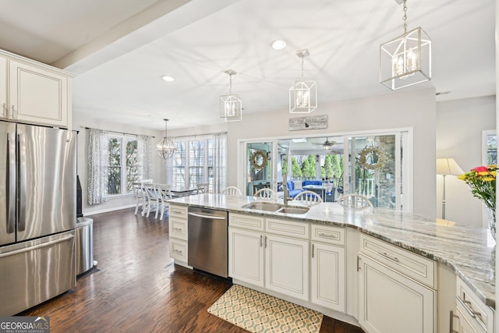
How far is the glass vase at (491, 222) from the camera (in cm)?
116.8
